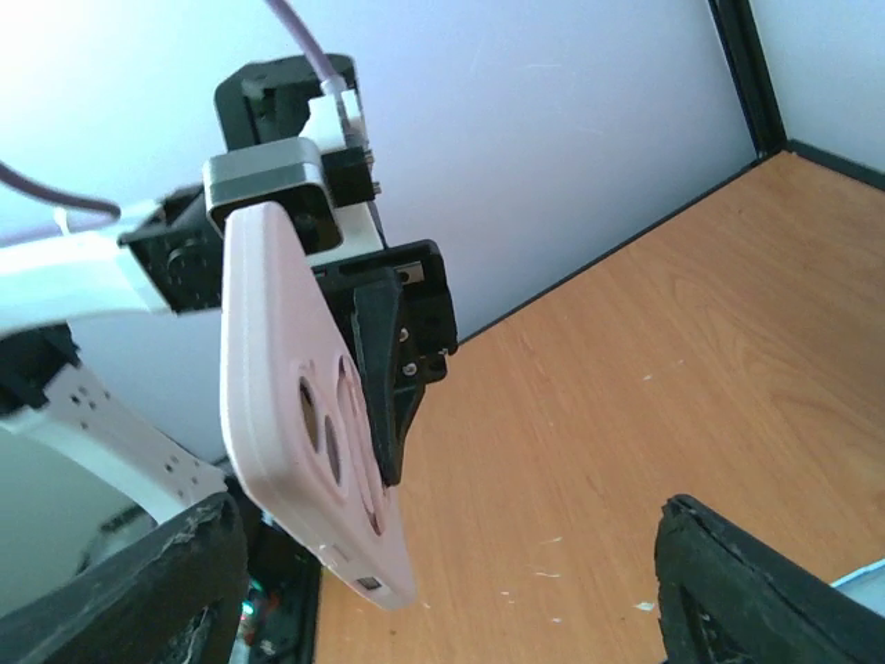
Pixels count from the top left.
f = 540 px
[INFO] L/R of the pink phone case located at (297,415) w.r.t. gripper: left
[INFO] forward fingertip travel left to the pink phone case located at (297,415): 15 mm
